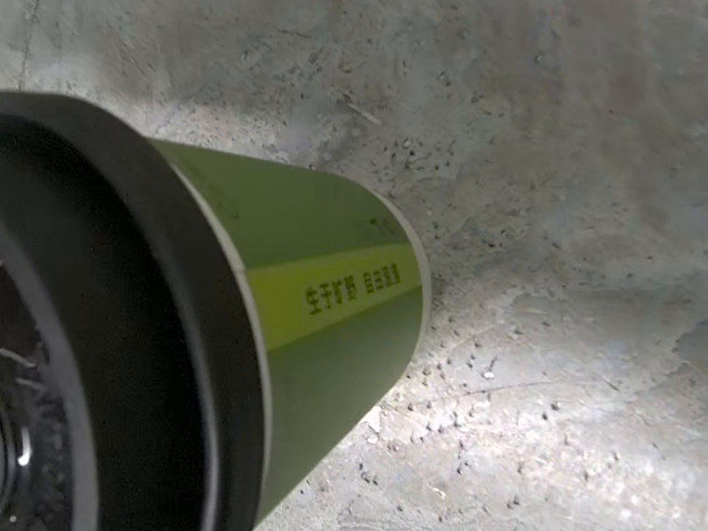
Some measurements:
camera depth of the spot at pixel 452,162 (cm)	17.5
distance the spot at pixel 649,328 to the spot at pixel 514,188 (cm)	4.5
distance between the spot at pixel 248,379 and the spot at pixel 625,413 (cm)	11.5
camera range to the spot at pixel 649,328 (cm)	15.8
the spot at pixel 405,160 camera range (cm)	18.1
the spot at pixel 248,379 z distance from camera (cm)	8.2
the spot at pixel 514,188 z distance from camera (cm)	16.9
